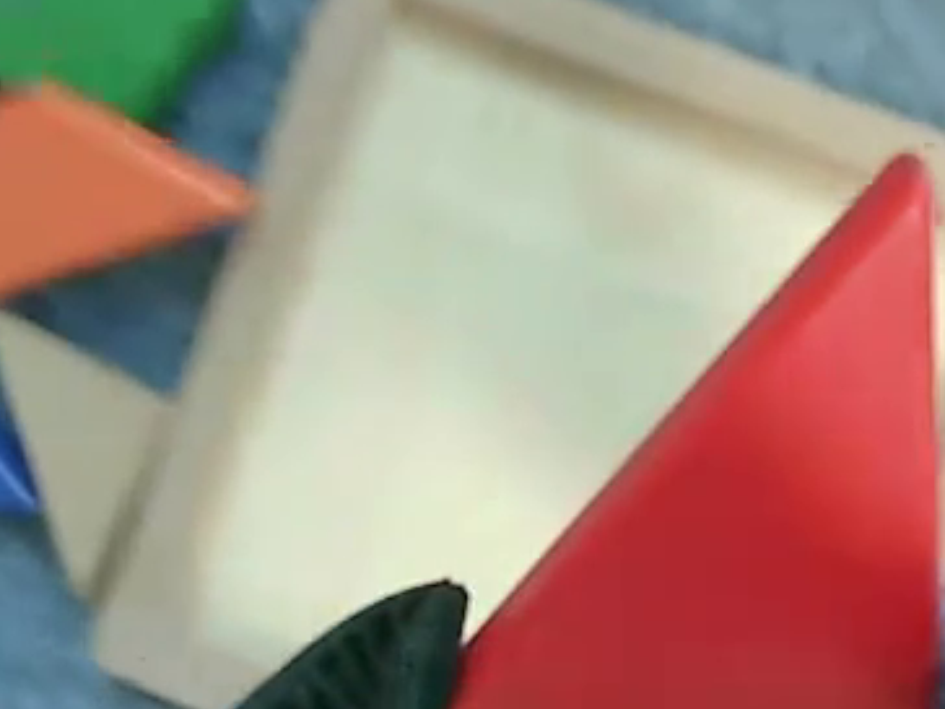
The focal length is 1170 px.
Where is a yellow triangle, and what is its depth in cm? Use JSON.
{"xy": [89, 419], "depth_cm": 18.0}
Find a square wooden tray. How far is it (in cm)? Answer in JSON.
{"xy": [533, 198], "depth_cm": 18.2}
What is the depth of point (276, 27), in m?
0.185
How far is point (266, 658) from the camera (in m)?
0.184
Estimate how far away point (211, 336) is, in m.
0.178
